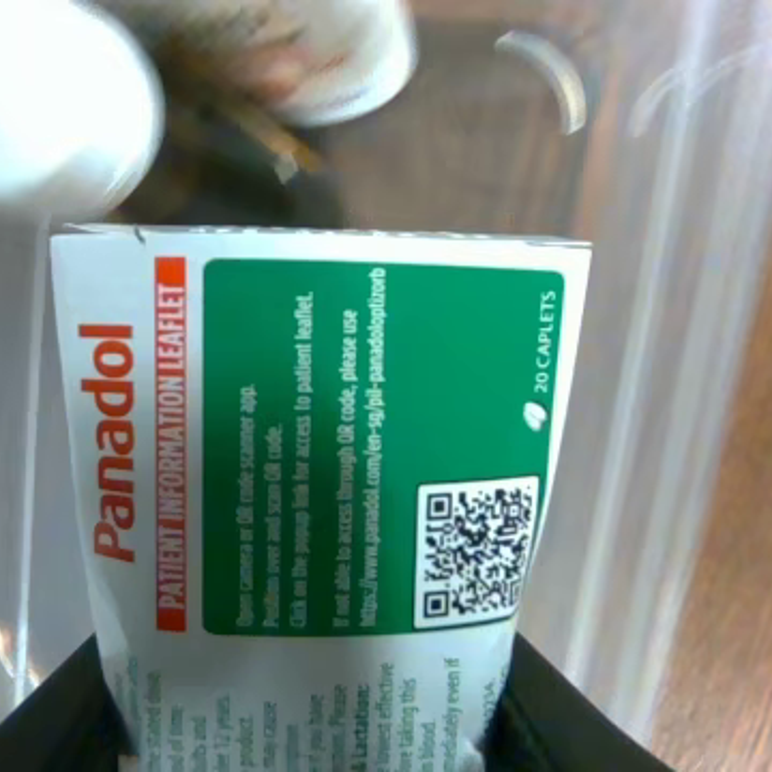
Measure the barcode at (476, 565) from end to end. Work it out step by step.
Actual size: about 1.4 cm
Endpoints: (476, 481), (476, 620)
Apparent size = 620 - 481 = 139 px
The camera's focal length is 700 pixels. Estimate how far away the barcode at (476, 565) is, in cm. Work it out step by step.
Depth = focal length * actual size / apparent size = 700 * 1.4 / 139 = 7.1 cm
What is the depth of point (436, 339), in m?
0.062
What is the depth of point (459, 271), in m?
0.062
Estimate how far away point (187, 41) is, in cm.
20.3
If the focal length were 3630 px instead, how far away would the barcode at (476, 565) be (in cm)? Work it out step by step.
Depth = focal length * actual size / apparent size = 3630 * 1.4 / 139 = 36.6 cm
